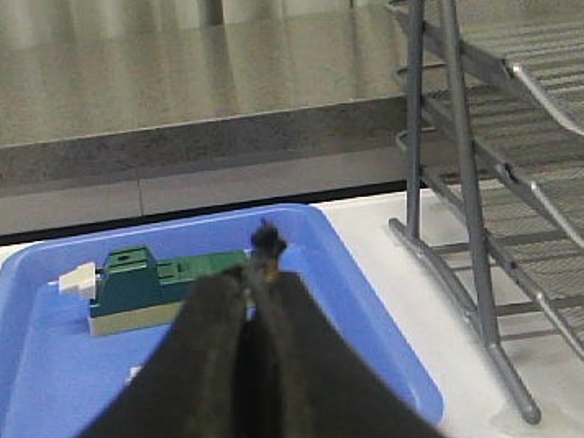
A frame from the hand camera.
<question>farther from camera: the surface at (x=171, y=350) than the tray at (x=31, y=358)?
[A] No
[B] Yes</question>
<answer>A</answer>
<question>What distance is the surface at (x=150, y=5) from the camera at?
[A] 61.8 centimetres
[B] 30.7 centimetres
[C] 251.5 centimetres
[D] 124.7 centimetres</question>
<answer>D</answer>
<question>depth from camera for the surface at (x=158, y=325)
[A] 104.9 centimetres
[B] 31.1 centimetres
[C] 57.2 centimetres</question>
<answer>C</answer>
<question>In this picture, how far from the camera is the surface at (x=529, y=182)?
[A] 11.4 centimetres
[B] 41.1 centimetres
[C] 21.6 centimetres
[D] 6.0 centimetres</question>
<answer>B</answer>
